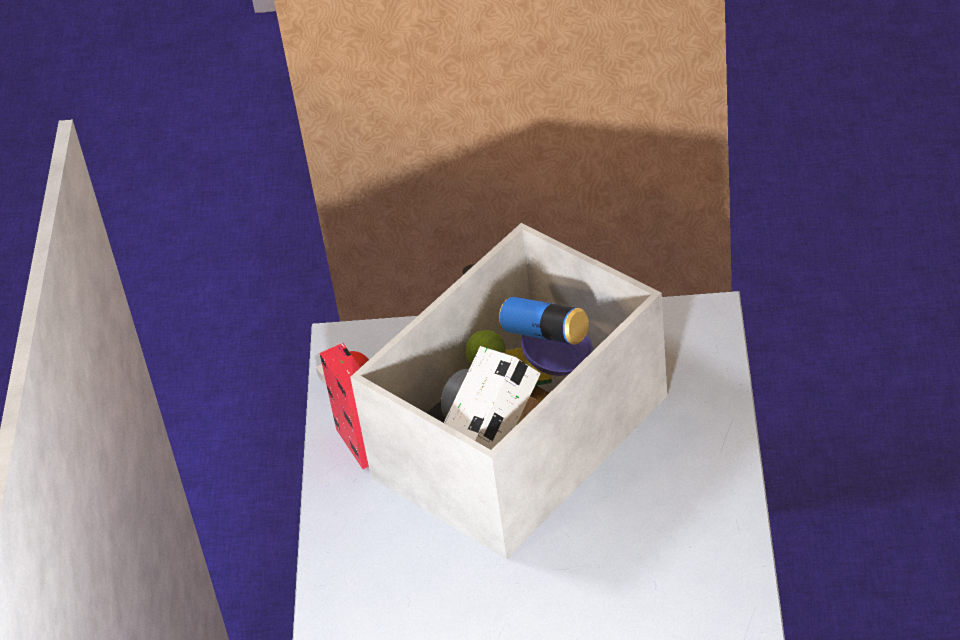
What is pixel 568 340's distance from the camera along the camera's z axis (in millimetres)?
3176

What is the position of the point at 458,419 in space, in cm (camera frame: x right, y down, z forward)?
(-3.0, 13.8, 306.7)

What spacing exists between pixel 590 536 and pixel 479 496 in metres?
0.187

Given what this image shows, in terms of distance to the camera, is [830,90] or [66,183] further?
[830,90]

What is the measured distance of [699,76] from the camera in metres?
3.541

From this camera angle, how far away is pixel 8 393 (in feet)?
9.294

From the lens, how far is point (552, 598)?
3.074 metres

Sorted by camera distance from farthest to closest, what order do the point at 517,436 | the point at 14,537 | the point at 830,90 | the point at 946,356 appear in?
1. the point at 830,90
2. the point at 946,356
3. the point at 517,436
4. the point at 14,537

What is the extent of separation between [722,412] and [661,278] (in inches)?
24.40

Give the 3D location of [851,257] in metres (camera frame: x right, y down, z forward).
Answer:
(0.808, -0.136, 4.810)

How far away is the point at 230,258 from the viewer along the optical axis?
5.002 metres

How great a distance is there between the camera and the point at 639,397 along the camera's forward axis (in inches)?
127.73

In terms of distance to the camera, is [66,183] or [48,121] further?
[48,121]

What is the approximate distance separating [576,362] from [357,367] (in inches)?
13.05

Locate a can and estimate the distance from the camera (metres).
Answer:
(544,320), 3.192 metres

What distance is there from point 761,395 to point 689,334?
1191 mm

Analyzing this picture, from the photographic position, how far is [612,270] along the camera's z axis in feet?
10.502

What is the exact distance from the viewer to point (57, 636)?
9.552 feet
